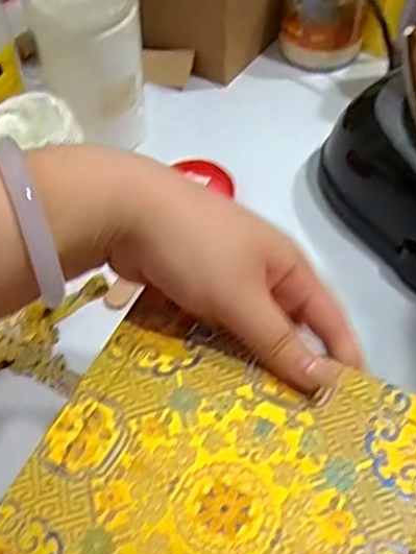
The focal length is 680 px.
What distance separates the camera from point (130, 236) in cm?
31.5

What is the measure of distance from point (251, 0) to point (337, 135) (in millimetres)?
160

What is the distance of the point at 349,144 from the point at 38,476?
38.8cm

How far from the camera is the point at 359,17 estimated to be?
65.5 centimetres

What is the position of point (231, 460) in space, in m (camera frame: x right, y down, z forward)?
(0.011, 0.083, 0.302)

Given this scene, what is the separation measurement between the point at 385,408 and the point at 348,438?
2.4cm

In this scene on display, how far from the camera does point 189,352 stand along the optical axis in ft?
1.098

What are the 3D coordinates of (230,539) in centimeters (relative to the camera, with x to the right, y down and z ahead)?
(1.0, 11.1, 28.1)

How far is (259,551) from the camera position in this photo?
0.278 meters

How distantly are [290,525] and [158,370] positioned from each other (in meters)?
0.095

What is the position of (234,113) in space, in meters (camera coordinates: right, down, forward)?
(0.025, -0.161, 0.686)

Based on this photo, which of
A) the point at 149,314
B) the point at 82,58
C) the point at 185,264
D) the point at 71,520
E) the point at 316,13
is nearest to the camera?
the point at 71,520

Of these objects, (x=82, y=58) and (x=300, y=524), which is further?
(x=82, y=58)

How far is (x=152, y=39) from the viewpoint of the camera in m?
0.678

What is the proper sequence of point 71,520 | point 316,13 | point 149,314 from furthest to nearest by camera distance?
point 316,13 → point 149,314 → point 71,520

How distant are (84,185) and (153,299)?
0.079 metres

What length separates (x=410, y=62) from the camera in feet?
1.675

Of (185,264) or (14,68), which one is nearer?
(185,264)

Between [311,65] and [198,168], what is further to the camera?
[311,65]

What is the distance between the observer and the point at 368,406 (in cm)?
31.8

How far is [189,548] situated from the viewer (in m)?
0.279

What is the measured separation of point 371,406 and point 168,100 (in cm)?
43.5

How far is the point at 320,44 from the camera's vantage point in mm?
663
